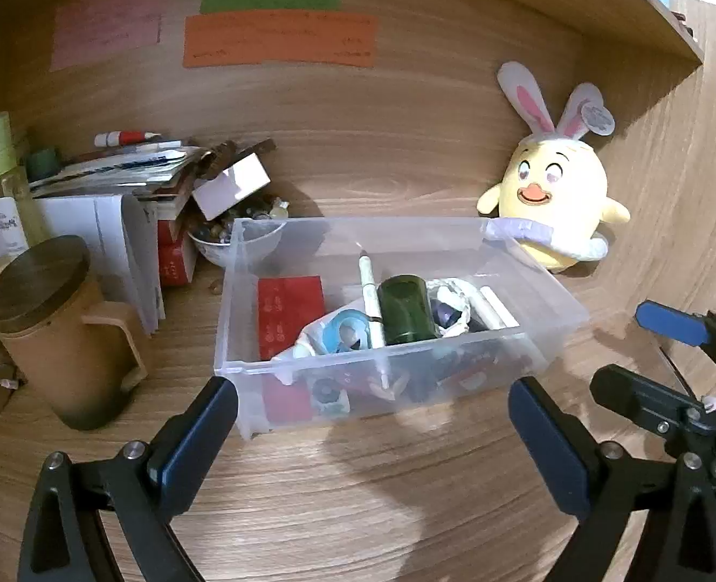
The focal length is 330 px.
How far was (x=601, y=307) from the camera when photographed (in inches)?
13.64

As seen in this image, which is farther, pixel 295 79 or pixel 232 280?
pixel 295 79

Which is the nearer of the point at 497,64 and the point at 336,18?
the point at 336,18

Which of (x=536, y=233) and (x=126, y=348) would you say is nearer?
(x=126, y=348)

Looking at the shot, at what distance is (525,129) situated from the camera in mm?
398

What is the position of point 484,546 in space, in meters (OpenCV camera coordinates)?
(0.074, 0.155, 0.145)

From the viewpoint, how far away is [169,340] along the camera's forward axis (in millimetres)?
256

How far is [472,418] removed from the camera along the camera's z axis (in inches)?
8.82

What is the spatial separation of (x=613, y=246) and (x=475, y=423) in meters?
0.342

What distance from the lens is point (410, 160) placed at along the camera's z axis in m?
0.397

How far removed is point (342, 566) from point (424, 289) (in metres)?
0.212

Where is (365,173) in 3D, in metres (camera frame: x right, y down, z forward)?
(0.008, -0.146, 0.394)

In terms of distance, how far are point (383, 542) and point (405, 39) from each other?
0.459 metres

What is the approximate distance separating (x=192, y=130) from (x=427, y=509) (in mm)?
405

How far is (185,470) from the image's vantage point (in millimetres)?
68

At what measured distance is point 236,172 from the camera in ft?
0.929

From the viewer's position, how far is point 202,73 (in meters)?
0.267

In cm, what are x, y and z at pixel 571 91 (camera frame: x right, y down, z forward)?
(32.8, -31.1, 36.6)

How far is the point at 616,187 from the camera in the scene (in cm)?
33.4

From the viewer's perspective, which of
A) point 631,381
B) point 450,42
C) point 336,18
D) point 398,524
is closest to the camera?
point 631,381

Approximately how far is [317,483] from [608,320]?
14.81 inches

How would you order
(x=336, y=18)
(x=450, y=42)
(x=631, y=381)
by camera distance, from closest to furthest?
1. (x=631, y=381)
2. (x=336, y=18)
3. (x=450, y=42)

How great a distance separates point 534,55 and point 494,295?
35.0 cm
